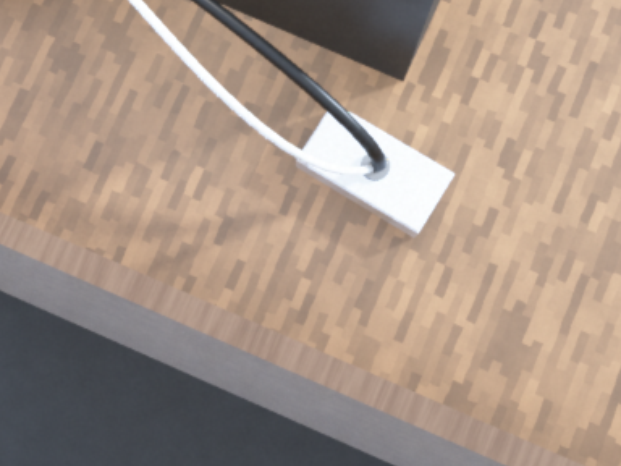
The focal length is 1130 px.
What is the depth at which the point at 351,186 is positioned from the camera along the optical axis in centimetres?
102.1

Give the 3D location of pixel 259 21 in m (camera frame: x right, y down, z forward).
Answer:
(-0.048, -0.201, 1.075)

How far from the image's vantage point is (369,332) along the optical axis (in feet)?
3.364

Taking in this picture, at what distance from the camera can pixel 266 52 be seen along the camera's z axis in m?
0.931

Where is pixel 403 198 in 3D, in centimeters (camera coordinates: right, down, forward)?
(8.3, -3.1, 102.1)

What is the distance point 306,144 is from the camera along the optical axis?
1.028 meters

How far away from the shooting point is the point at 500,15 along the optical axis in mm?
1084

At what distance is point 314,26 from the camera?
1.030 meters

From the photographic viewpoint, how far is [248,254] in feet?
3.393

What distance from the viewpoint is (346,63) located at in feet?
3.511

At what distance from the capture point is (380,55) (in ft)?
3.377
